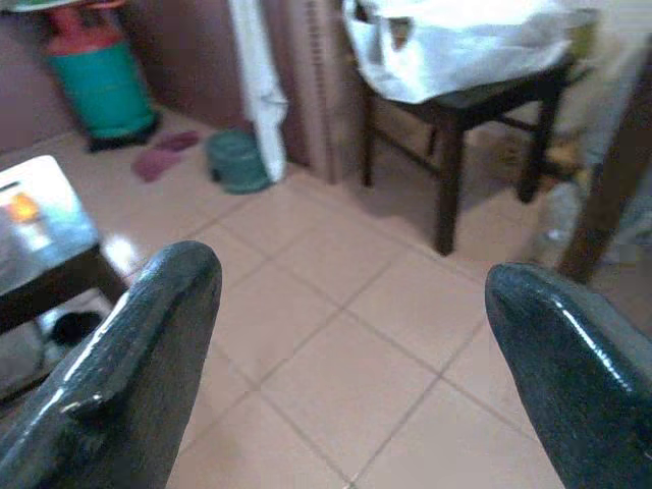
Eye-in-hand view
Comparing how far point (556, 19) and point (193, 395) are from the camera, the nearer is point (193, 395).
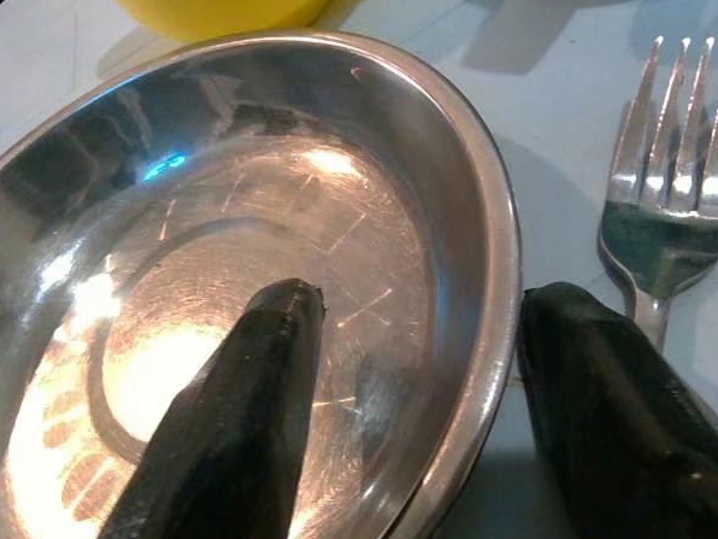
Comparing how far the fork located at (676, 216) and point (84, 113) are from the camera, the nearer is the fork located at (676, 216).
